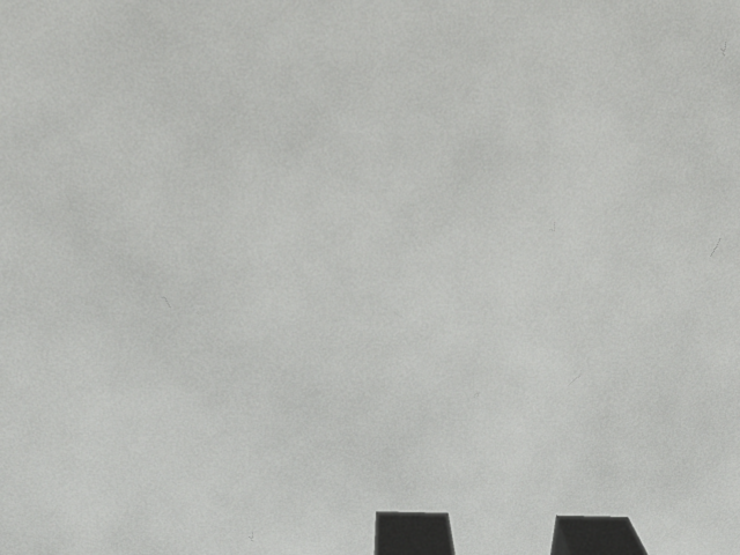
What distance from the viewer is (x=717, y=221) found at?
219mm

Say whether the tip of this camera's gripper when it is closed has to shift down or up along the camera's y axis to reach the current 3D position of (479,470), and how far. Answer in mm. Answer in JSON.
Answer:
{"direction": "down", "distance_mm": 27}

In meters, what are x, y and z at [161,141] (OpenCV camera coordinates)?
(-0.058, -0.038, 0.193)

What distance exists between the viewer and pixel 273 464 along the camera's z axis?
8.80 inches

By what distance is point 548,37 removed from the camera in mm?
197

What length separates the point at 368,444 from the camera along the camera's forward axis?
0.226 meters

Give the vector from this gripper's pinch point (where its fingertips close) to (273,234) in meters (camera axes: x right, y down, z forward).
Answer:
(-0.046, -0.051, 0.105)

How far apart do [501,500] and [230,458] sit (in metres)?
0.092

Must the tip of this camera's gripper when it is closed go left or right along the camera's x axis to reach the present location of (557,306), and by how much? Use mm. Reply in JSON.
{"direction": "right", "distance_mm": 42}

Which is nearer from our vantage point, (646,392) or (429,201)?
(429,201)

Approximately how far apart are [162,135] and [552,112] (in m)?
0.111

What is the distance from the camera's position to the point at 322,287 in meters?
0.209

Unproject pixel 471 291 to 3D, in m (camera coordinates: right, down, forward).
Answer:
(0.031, 0.004, 0.215)

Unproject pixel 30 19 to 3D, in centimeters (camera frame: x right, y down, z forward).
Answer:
(-8.8, -6.7, 18.1)

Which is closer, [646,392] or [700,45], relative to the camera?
[700,45]

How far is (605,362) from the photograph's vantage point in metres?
0.228

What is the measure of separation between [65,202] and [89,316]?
1.32 inches

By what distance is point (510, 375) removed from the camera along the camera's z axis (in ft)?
0.738

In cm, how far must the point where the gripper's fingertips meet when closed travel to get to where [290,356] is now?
12.4

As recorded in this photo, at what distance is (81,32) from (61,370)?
9.6 centimetres

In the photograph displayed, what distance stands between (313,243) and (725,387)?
148 millimetres

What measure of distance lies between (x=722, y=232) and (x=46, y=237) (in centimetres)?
20.4

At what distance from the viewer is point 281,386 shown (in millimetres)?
217

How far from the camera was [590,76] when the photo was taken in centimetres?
20.2
